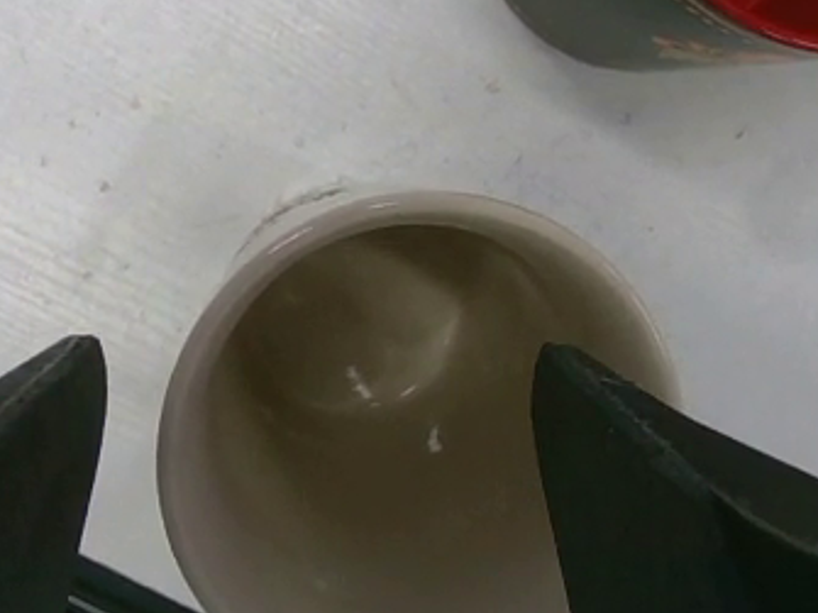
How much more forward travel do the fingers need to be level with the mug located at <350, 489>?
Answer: 2.7 cm
